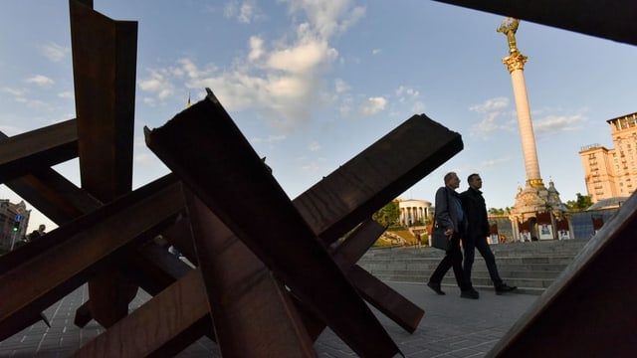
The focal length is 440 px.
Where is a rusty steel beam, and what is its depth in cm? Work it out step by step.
Location: (377, 176)
Endpoints: (308, 222), (449, 130)
Size in pixels = sqrt((449 - 308)**2 + (222 - 130)**2) = 168 px
Physical size ~ 80.8 cm
Depth = focal length * physical size / size in pixels = 440 * 80.8 / 168 = 211.6 cm
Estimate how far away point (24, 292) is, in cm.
225.7
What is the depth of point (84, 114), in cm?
253.2
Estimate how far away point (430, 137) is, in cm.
216.2
